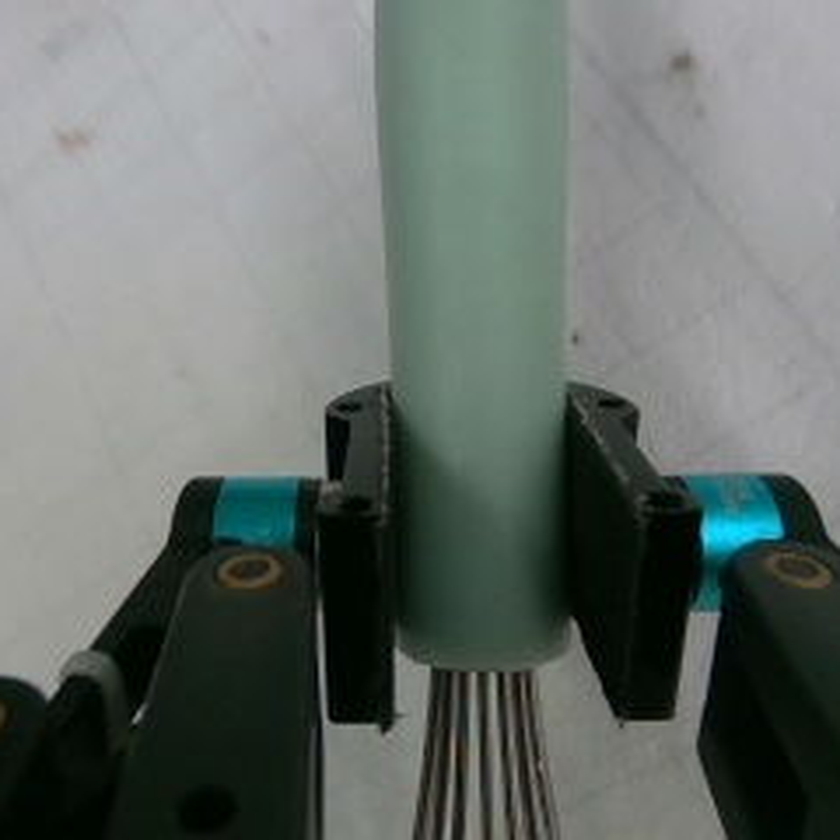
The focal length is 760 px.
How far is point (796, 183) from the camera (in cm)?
12.5
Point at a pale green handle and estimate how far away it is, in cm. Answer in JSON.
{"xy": [470, 54], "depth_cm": 8.4}
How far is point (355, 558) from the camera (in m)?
0.071
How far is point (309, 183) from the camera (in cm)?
15.8
